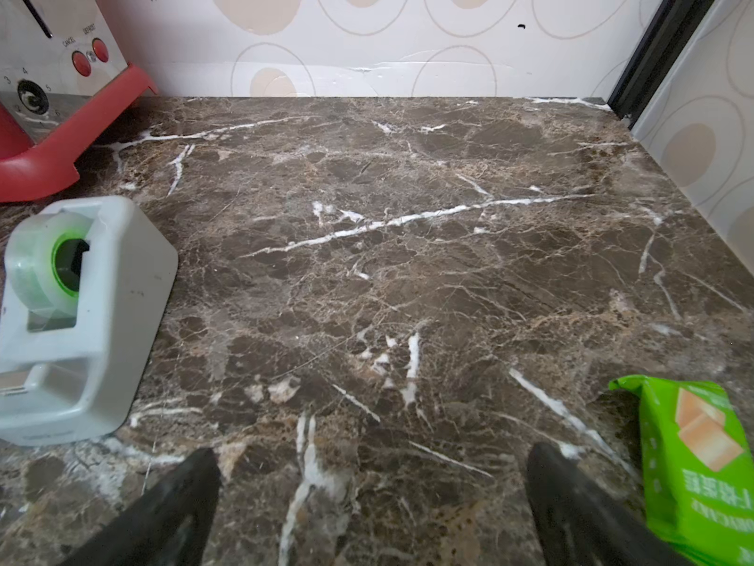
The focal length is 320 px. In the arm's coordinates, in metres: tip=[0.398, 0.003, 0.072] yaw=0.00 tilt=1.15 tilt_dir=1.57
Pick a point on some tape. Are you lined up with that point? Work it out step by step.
Tape: at (45, 246)
Spot straight below the gripper: (373, 494)
Error right in the image ≈ -0.153 m
Error up in the image ≈ 0.083 m
Image right, in the arm's axes = (cos(yaw), sin(yaw)) = (cos(0.00), sin(0.00)) = (1.000, 0.000)
Image up, in the arm's axes = (-sin(yaw), cos(yaw)) = (0.000, 1.000)
Move = error right · image right + error up · image up = -0.153 · (1.000, 0.000) + 0.083 · (0.000, 1.000) = (-0.153, 0.083) m
Goal = tip + move = (0.398, 0.003) + (-0.153, 0.083) = (0.245, 0.086) m
Distance to move = √((-0.153)² + 0.083²) = 0.174 m
Lined up (within 0.02 m)? 0.174 ≥ 0.02, so no
